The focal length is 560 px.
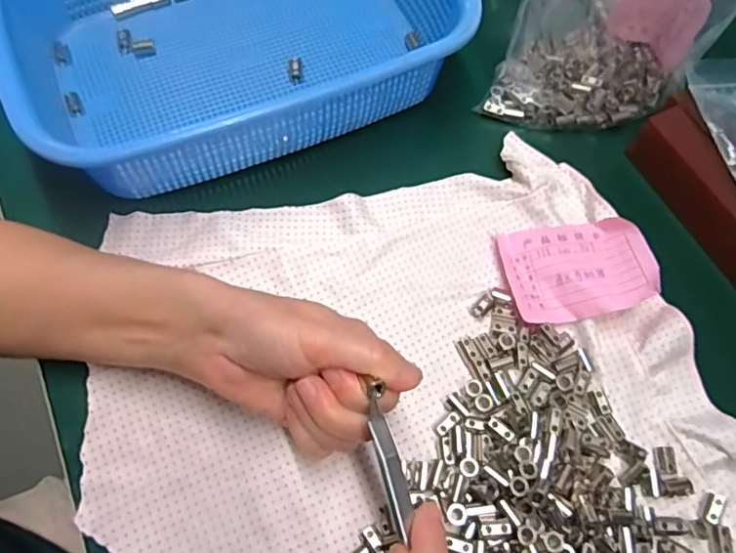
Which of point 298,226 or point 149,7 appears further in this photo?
point 149,7

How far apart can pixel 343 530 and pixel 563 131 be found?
30.6 cm

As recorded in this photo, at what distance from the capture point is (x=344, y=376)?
0.842ft

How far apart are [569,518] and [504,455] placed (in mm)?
42

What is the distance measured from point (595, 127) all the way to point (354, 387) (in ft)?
0.91

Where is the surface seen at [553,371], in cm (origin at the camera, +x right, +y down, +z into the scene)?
(10.7, 5.5, 32.4)

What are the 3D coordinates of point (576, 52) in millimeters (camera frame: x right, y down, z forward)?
(155, -167, 417)

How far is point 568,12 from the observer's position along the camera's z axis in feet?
1.51

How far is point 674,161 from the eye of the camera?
36.9 cm

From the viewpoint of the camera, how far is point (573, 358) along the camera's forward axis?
0.33 m

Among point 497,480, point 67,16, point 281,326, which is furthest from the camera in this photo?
point 67,16

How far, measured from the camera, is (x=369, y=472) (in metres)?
0.30

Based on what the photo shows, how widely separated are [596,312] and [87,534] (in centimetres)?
30.1

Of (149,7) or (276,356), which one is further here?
(149,7)

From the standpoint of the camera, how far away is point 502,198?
37.6 centimetres

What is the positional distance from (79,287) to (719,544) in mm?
355

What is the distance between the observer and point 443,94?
414 mm

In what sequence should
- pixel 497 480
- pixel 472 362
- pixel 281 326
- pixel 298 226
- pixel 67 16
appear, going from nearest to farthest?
pixel 281 326 < pixel 497 480 < pixel 472 362 < pixel 298 226 < pixel 67 16

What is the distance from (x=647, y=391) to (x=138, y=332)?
0.929 feet

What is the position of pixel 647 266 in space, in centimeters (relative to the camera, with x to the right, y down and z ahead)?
(16.3, -0.6, 32.8)

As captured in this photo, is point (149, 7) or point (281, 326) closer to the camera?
point (281, 326)

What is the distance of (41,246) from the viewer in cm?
29.8

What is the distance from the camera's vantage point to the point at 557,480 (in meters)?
0.29
